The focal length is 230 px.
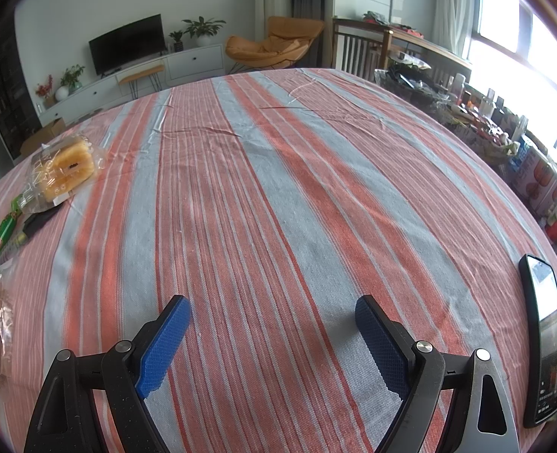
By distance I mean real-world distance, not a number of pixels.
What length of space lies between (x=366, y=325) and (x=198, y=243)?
0.383 ft

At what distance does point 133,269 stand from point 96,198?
11.4 centimetres

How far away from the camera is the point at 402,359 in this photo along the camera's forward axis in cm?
6.4

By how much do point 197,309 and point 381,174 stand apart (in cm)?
19.4

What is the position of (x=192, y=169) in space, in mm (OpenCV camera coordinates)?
(-81, -55, 207)

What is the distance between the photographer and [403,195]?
0.615ft

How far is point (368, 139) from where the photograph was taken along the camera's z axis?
24.9 cm

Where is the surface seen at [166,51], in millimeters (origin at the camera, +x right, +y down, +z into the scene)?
(-1205, -1967, 1814)

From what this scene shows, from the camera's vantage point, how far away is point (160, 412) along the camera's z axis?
0.270 ft

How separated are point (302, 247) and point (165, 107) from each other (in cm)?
34.7

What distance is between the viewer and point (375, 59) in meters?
1.326

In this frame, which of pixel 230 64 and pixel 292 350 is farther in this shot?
pixel 230 64

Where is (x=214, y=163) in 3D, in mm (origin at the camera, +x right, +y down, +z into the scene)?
(-61, -60, 211)

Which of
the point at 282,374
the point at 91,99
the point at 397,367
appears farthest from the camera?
the point at 91,99

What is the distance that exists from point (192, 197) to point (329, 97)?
0.288m

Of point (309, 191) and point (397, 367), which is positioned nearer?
point (397, 367)

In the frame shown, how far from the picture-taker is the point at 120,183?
0.197 metres

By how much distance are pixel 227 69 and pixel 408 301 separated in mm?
2750

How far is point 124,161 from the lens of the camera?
8.80 inches

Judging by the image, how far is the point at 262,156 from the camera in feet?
0.713

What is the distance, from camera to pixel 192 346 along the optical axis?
109 millimetres

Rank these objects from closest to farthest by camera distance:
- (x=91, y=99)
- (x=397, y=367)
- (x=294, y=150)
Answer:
(x=397, y=367)
(x=294, y=150)
(x=91, y=99)

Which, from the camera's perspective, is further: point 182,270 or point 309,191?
point 309,191
